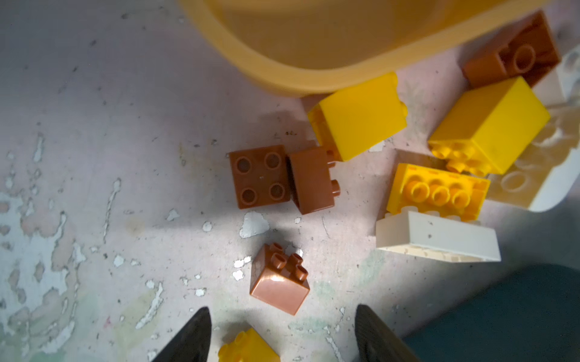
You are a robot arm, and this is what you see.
Q: In image pixels, stepping by dx = x of the brown lego seen at 278,283 minus x of the white arched lego seen at 426,235 moves you which way, right or left?
A: left
Q: If I tell a helper to swap the brown lego seen at 278,283 with the white arched lego seen at 426,235, in which direction would they carry the white arched lego seen at 426,235 across the image, right or left?
A: left
